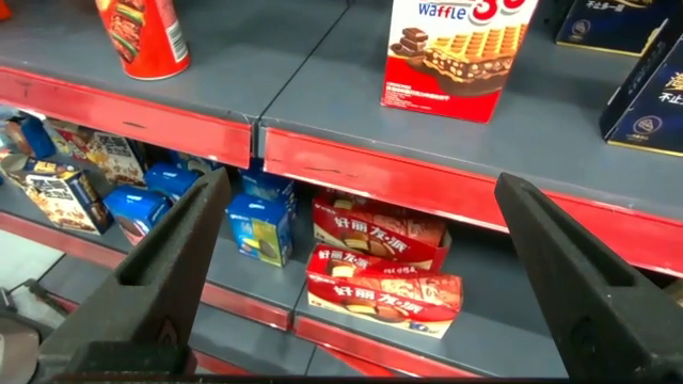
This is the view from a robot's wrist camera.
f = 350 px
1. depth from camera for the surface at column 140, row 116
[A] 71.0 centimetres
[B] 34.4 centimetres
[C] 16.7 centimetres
B
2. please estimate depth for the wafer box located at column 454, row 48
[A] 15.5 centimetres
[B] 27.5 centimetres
B
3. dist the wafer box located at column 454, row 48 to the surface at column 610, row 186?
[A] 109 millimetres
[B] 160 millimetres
B
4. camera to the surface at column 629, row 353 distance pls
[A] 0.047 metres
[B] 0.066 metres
B
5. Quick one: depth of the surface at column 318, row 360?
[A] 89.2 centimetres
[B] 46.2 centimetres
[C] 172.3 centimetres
A
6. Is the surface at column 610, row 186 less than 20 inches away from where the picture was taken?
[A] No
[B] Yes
B
